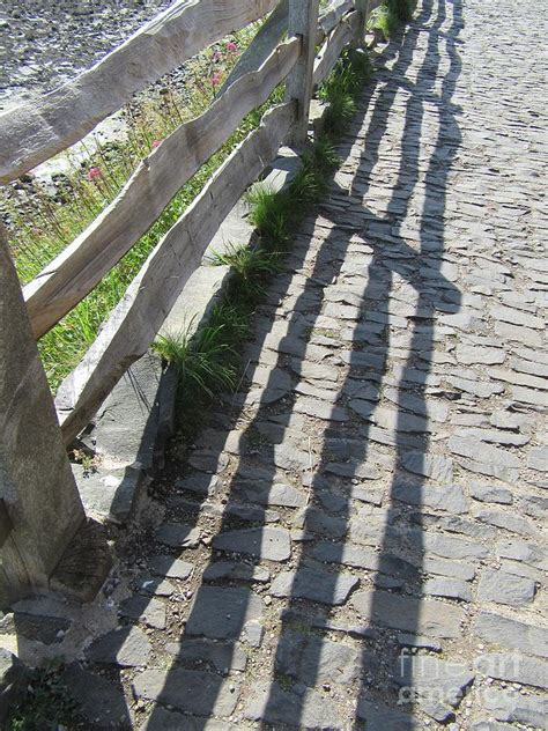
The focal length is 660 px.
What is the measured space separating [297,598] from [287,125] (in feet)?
12.3

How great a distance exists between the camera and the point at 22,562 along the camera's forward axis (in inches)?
84.4

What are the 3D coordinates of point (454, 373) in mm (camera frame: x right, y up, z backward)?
(955, -40, -3494)

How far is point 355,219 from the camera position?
4875 millimetres

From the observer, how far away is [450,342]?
3717 millimetres

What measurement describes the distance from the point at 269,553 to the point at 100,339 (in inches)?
40.7

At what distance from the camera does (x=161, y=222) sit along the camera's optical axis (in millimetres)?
4273

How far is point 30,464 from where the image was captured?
195 centimetres

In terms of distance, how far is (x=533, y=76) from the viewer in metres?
8.62

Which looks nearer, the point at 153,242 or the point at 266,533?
the point at 266,533

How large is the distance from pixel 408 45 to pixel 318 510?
8.95 meters

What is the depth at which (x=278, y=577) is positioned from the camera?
2.43 metres

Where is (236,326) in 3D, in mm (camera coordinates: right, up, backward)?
(-200, 207, -3533)

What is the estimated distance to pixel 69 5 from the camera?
15547 millimetres

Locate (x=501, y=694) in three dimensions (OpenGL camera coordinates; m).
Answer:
(0.73, -1.05, -2.12)

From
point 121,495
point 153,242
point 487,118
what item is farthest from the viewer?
point 487,118

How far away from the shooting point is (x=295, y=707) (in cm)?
206

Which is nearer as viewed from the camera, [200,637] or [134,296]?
[200,637]

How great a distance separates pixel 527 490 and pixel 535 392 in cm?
72

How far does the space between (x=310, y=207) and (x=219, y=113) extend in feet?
5.25

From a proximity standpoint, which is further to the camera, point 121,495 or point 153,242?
point 153,242

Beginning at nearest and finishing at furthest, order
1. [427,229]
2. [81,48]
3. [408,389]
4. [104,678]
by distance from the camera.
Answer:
[104,678] < [408,389] < [427,229] < [81,48]

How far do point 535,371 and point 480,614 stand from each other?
160cm
